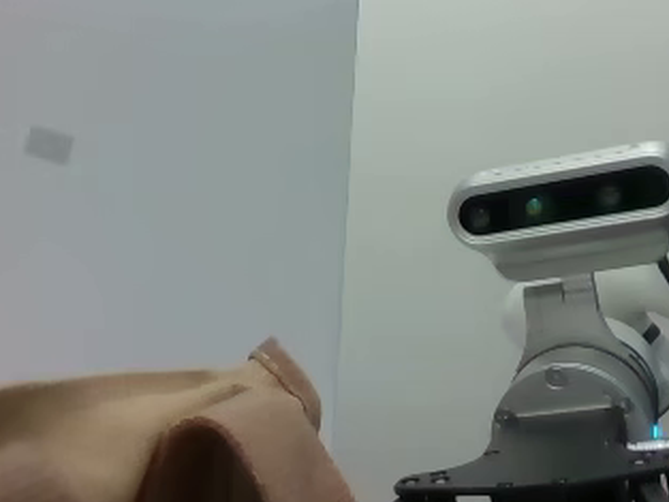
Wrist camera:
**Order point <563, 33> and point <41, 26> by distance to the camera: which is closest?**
Point <41, 26>.

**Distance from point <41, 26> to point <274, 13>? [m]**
0.17 m.

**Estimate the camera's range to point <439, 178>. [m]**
2.18 m.

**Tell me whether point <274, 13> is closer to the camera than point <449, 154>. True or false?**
True.

